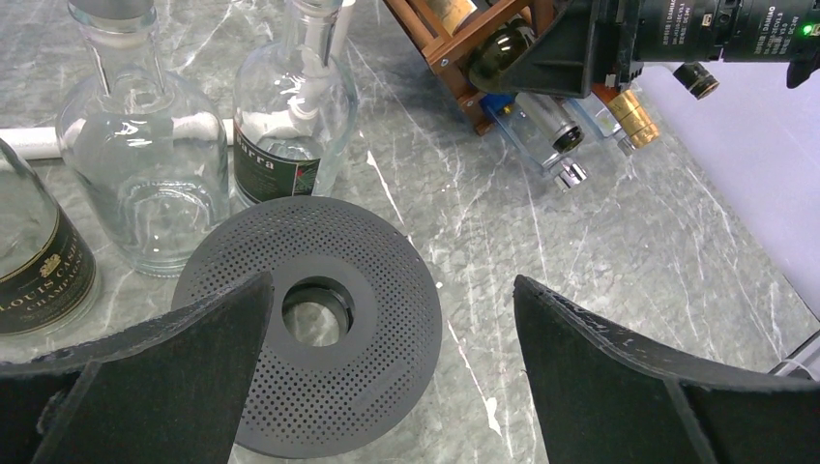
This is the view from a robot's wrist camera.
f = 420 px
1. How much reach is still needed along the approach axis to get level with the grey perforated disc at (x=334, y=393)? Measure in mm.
16 millimeters
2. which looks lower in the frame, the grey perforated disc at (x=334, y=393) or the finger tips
the grey perforated disc at (x=334, y=393)
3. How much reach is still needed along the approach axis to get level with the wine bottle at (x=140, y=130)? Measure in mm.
109 millimeters
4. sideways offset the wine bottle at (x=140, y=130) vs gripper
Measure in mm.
145 millimeters to the left
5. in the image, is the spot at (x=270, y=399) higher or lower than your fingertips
lower
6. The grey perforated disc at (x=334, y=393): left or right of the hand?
left
